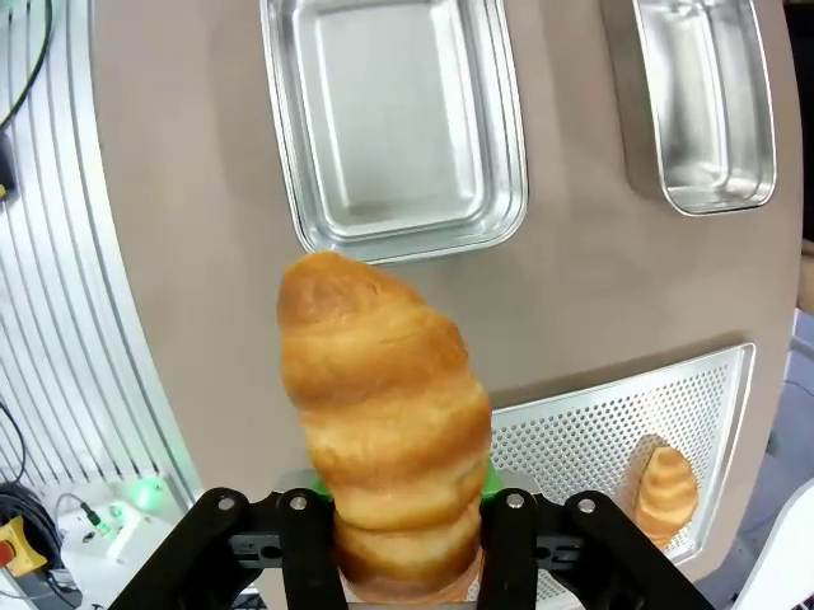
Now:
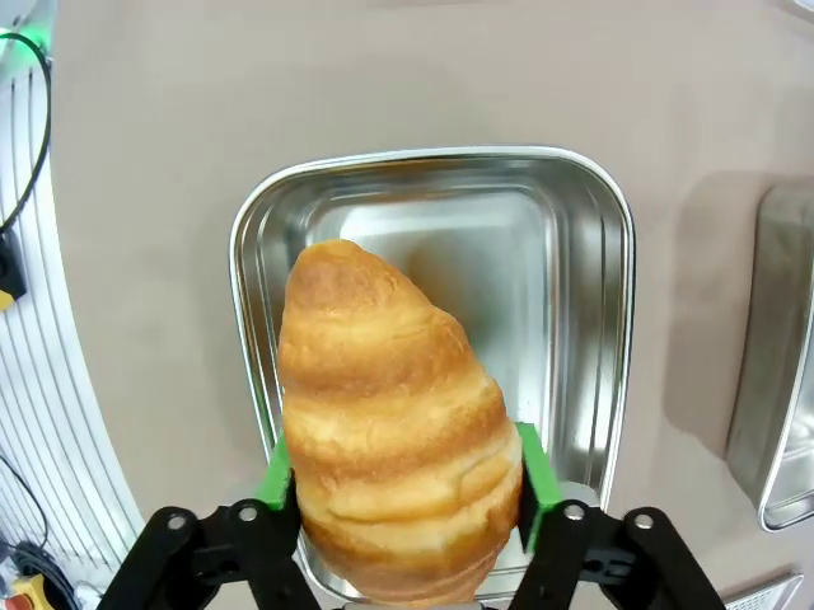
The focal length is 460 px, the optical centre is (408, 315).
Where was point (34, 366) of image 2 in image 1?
[18, 260]
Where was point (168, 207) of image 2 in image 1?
[191, 17]
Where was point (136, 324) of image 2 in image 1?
[156, 104]
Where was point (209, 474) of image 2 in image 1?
[207, 226]
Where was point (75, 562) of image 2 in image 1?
[53, 484]
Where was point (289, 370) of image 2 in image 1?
moved
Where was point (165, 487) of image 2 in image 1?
[165, 254]
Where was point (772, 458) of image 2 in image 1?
[654, 137]
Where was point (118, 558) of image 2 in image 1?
[99, 467]
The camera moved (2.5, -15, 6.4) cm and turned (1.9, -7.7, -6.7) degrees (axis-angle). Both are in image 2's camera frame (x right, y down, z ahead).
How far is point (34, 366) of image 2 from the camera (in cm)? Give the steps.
Same point in image 1: (18, 260)
Lens distortion: too large to triangulate
Depth ≈ 37.2 cm
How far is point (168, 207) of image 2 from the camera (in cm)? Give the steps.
Same point in image 1: (191, 17)
Lens distortion: too large to triangulate
Depth ≈ 18.8 cm
